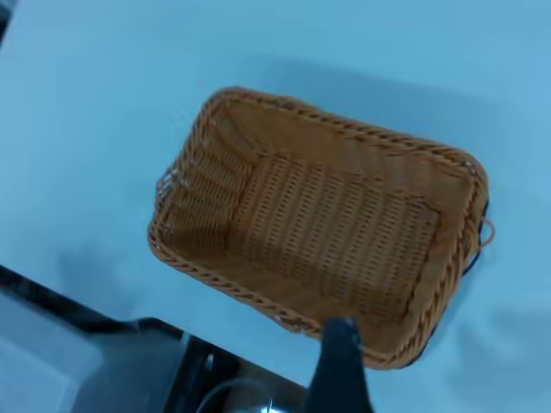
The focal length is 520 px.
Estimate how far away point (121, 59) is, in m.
0.771
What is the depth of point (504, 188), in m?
0.549
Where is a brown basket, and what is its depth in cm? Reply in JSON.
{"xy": [327, 223], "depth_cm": 60.8}
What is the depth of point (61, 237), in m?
0.765
